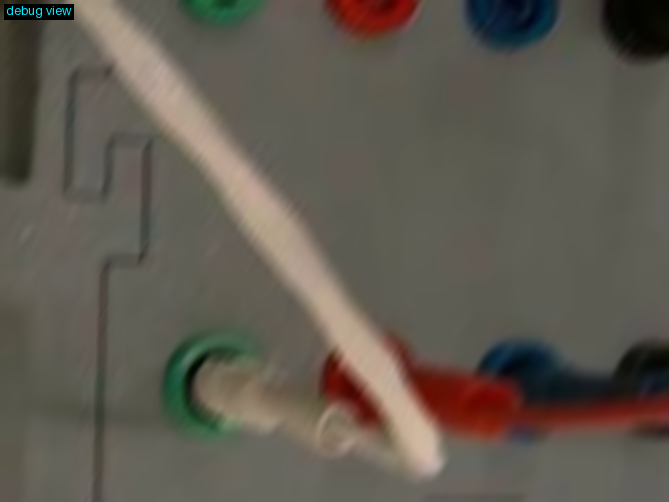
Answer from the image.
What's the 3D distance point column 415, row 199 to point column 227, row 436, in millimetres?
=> 43
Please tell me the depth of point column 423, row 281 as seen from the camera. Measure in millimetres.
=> 162
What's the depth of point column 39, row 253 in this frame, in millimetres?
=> 139
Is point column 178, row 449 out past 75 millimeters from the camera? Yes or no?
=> Yes.
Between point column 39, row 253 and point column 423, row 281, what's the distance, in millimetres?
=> 55
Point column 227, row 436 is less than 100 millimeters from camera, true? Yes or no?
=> No.
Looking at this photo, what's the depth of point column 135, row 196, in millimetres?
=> 145
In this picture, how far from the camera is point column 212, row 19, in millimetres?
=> 149
